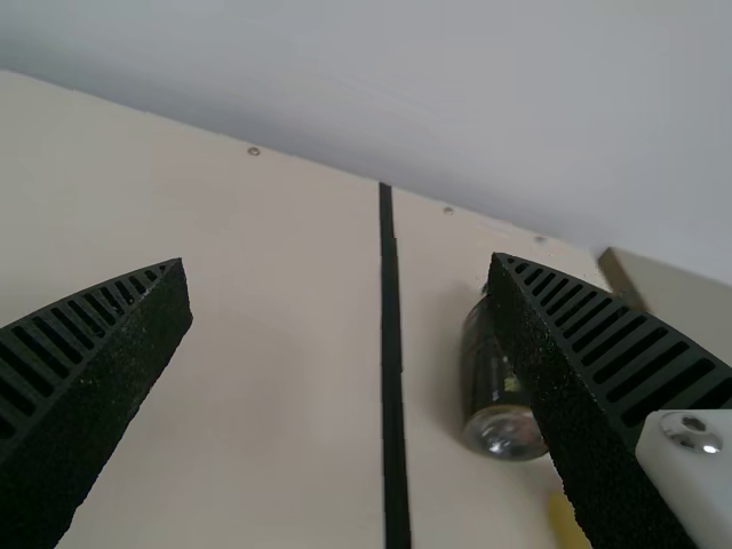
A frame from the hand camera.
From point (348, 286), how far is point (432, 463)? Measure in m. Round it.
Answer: 0.17
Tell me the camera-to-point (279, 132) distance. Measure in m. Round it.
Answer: 0.59
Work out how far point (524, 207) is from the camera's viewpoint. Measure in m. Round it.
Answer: 0.66
